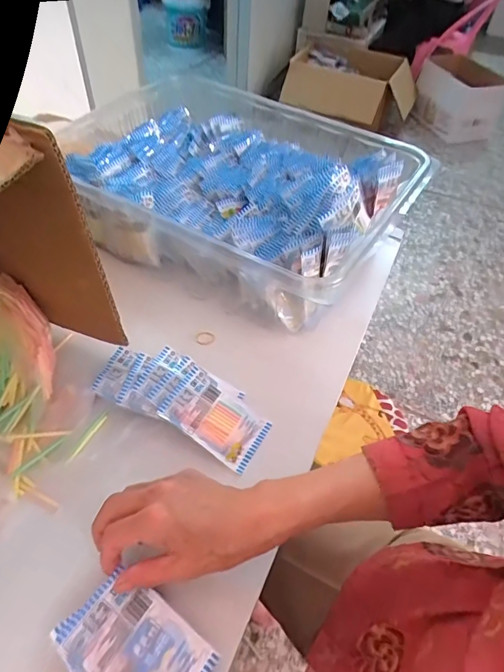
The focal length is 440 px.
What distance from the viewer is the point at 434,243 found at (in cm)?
193.9

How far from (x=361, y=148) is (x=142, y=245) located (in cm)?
34.7

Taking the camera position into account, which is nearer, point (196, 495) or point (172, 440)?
point (196, 495)

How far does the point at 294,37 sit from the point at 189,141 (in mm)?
1966

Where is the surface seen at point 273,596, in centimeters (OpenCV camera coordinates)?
(2.5, 30.8, 51.6)

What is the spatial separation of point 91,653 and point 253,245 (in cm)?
42.3

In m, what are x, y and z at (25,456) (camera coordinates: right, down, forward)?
(-0.217, 0.116, 0.418)

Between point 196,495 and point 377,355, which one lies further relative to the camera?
point 377,355

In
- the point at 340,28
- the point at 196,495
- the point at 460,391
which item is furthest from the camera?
the point at 340,28

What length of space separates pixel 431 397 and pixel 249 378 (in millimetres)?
1000

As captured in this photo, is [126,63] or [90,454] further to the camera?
[126,63]

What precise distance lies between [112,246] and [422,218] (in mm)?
1803

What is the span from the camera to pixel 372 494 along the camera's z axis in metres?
0.34

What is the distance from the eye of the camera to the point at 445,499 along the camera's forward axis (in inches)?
13.32

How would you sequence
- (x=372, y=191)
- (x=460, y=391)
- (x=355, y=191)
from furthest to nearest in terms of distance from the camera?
(x=460, y=391) → (x=372, y=191) → (x=355, y=191)

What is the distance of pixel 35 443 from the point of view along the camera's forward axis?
425 millimetres

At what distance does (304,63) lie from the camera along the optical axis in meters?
2.52

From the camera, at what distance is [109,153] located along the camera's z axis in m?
0.62

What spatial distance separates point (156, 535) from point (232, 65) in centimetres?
238.7

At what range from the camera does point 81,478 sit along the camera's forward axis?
1.355 feet

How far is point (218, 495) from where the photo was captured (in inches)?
13.23

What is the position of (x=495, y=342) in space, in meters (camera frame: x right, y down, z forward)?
(0.840, 0.022, 1.507)

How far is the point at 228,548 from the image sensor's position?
0.31 meters
